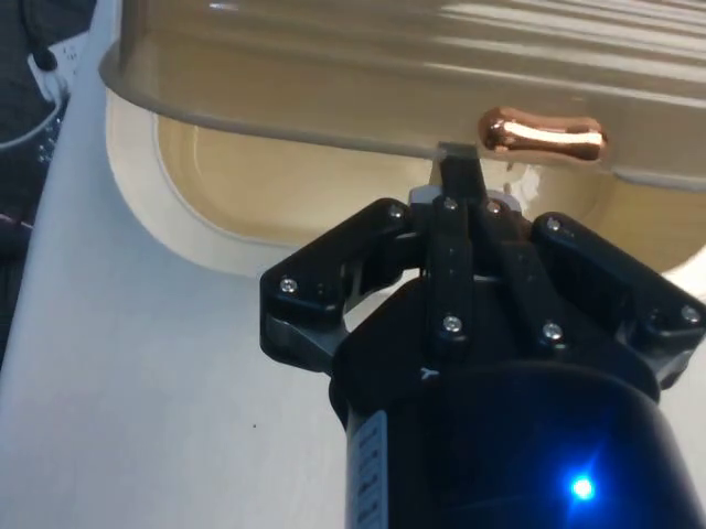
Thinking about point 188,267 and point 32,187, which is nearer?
point 188,267

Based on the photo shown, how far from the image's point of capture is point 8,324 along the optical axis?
124.9 centimetres

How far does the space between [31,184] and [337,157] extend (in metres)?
0.99

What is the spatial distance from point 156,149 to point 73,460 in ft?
0.88

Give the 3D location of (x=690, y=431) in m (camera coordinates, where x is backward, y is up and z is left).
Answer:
(-0.519, -0.119, -0.257)

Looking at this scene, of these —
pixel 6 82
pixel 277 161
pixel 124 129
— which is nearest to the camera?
pixel 124 129

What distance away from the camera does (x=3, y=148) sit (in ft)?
4.10

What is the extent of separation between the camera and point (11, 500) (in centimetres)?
48.1

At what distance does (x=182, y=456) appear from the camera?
0.49 metres

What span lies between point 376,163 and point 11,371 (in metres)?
0.29

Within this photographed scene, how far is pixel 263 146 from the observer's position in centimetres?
46.8

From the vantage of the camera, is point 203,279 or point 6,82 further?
point 6,82

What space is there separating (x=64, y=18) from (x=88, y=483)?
3.358ft

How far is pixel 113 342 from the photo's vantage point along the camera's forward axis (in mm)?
477

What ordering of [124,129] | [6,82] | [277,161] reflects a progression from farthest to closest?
[6,82] > [277,161] > [124,129]

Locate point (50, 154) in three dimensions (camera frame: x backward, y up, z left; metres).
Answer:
(-1.258, 0.226, 0.566)

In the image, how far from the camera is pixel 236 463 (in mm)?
492

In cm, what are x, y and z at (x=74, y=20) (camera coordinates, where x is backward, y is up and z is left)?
(-122.8, 46.5, 50.9)

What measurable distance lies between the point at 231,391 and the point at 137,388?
0.07 m

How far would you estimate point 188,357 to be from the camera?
18.99 inches

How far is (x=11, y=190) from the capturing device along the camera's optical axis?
1262 millimetres

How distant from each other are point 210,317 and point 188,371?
4.2cm

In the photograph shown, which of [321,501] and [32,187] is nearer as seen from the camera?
[321,501]
